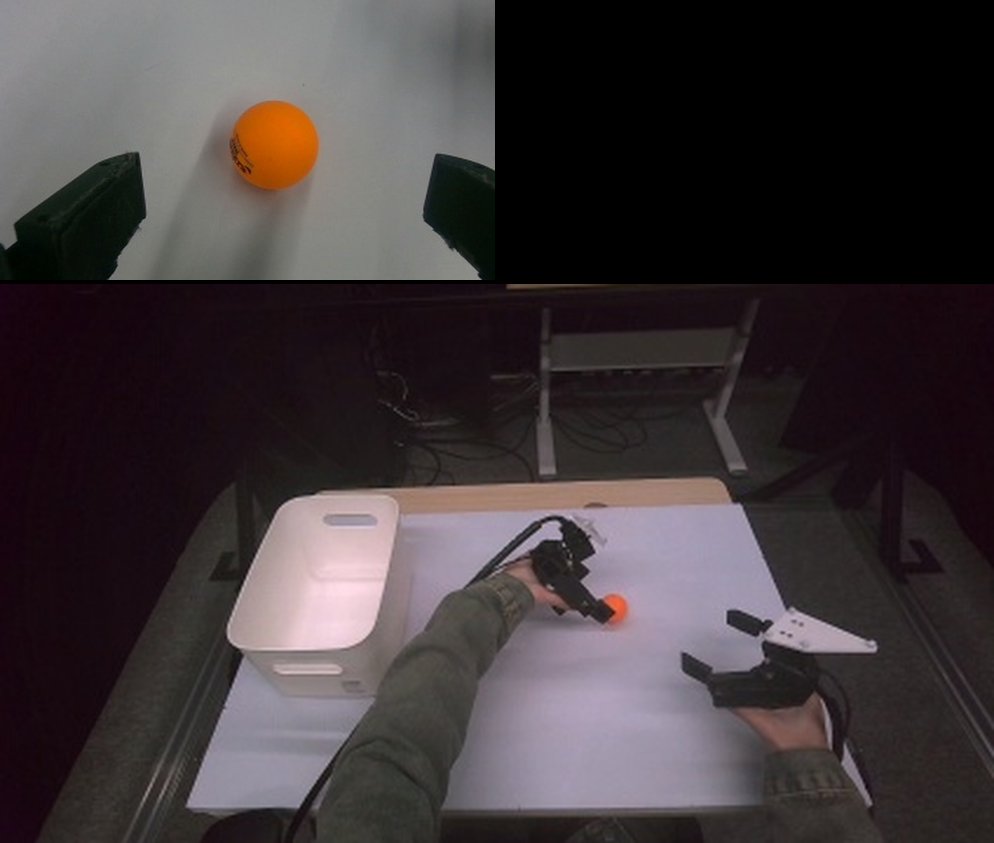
I'm wondering how far pixel 494,260 is from the ball at 276,144. Measure in centimetres.
It comes to 7.6 centimetres.
How far is the ball at 276,144 from where the picture was taken, in centimetres?
Roughly 11.8 centimetres from the viewpoint.
distance pixel 176,109 and pixel 145,272
Measure in centimetres.
About 8.2 centimetres apart.
How much more depth does pixel 280,17 have than pixel 176,109, in centimetres?
Approximately 3.7 centimetres.
